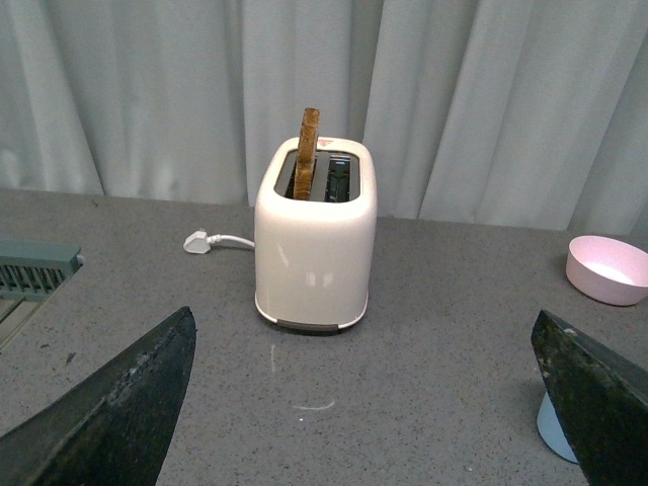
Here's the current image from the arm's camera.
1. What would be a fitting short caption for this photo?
Toaster on a grey surface
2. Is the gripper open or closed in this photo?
Open
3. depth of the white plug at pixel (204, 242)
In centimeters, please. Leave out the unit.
59.3
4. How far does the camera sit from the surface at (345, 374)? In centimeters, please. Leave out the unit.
43.2
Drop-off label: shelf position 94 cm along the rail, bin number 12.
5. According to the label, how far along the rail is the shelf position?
The shelf position is 94 cm along the rail.
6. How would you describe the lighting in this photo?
The lighting is soft and fairly even, and the scene is clear to see.
